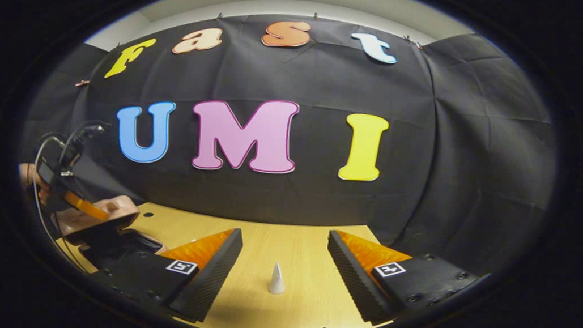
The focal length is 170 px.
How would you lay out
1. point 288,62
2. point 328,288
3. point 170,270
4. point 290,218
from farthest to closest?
1. point 290,218
2. point 288,62
3. point 328,288
4. point 170,270

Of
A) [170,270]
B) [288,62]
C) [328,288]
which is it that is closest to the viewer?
[170,270]

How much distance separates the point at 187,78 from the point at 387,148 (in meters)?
0.838

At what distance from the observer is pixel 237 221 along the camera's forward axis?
696 millimetres

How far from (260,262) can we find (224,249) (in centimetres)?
46.0

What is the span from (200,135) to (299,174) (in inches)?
15.56

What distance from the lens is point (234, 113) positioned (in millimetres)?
536

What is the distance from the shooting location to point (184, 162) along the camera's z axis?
583 mm

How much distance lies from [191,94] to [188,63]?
18.3cm

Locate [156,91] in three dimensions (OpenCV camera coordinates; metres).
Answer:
(-0.580, -0.378, 0.476)

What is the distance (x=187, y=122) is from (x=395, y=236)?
3.805ft

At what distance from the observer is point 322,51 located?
1.578ft

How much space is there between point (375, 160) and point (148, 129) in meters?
0.964

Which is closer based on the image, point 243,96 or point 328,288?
point 328,288

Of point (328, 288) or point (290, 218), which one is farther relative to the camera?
point (290, 218)

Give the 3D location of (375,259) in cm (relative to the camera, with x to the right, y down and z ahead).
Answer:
(5.5, 6.7, 8.2)

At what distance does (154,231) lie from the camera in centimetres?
49.2

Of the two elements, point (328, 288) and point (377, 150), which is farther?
point (377, 150)

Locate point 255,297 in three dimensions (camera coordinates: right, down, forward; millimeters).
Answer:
(-87, 376, 284)

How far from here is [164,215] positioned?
25.27 inches

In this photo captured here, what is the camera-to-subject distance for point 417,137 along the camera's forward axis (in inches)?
22.41

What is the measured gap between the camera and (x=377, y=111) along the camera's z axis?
544 millimetres

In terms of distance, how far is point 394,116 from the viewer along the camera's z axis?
0.548 m
